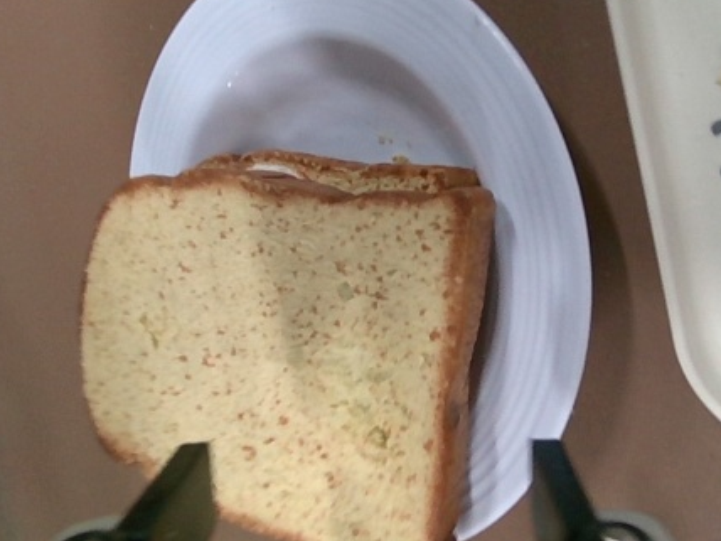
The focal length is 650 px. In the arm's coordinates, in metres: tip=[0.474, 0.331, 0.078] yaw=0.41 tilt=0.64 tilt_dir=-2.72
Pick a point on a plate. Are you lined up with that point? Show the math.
Plate: at (428, 83)
Going straight down, the gripper lands at: (419, 429)
Gap right in the image ≈ -0.018 m
Gap up in the image ≈ 0.097 m
Image right, in the arm's axes = (cos(yaw), sin(yaw)) = (cos(0.41), sin(0.41)) = (0.917, 0.399)
Image up, in the arm's axes = (-sin(yaw), cos(yaw)) = (-0.399, 0.917)
Move = gap right * image right + gap up * image up = -0.018 * (0.917, 0.399) + 0.097 * (-0.399, 0.917) = (-0.055, 0.082) m
Target = tip + move = (0.474, 0.331) + (-0.055, 0.082) = (0.419, 0.413) m
Length of the move = sqrt((-0.055)^2 + 0.082^2) = 0.099 m
Lined up (within 0.02 m)? 0.099 >= 0.02, so no
